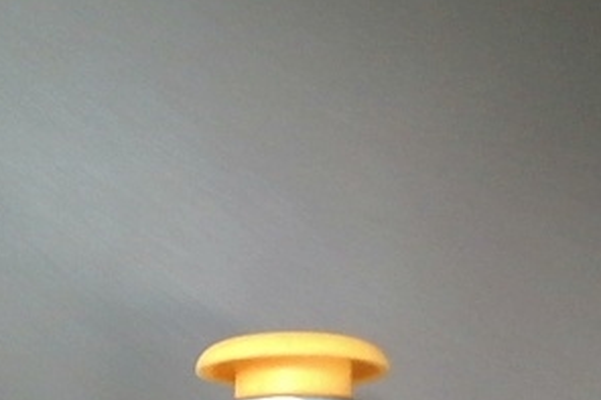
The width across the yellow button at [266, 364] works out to 1.1 cm.
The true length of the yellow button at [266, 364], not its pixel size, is 3.5 cm.
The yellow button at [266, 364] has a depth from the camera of 14.2 cm.
